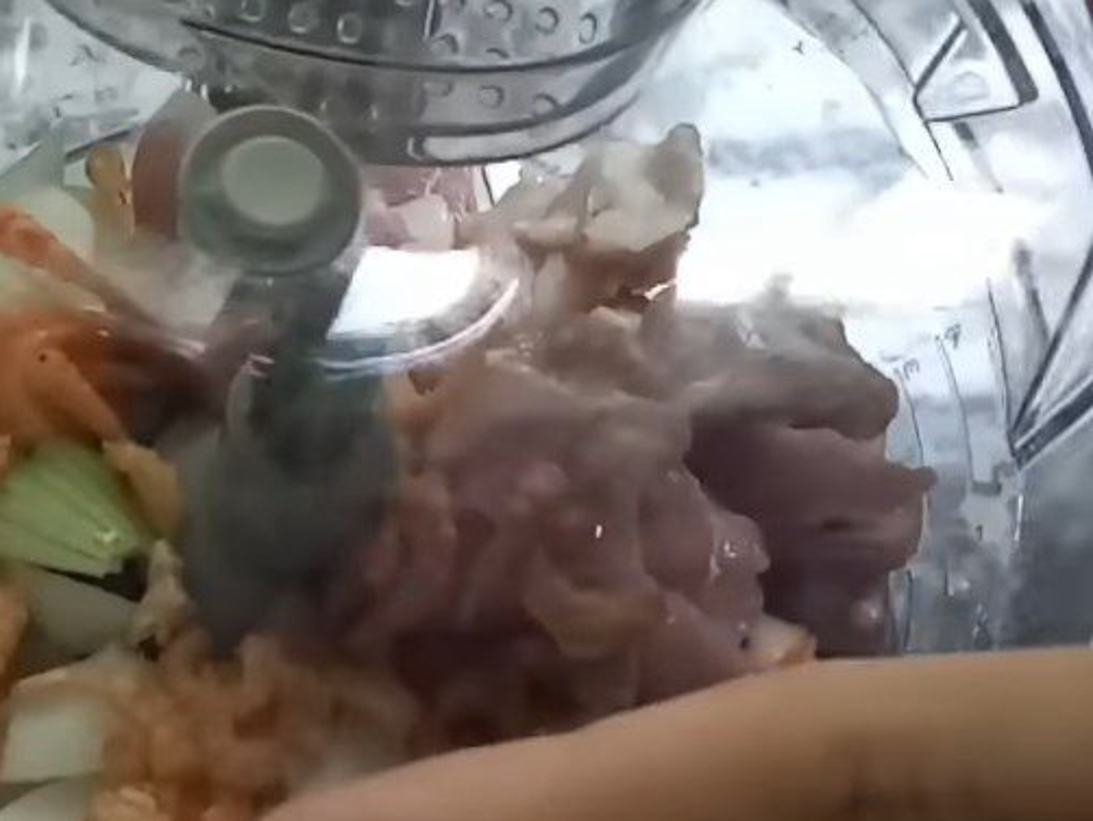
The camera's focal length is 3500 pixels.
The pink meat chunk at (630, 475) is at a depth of 38.0 centimetres.
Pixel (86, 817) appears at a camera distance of 37.4 centimetres.
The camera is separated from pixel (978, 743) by 29.0 centimetres.
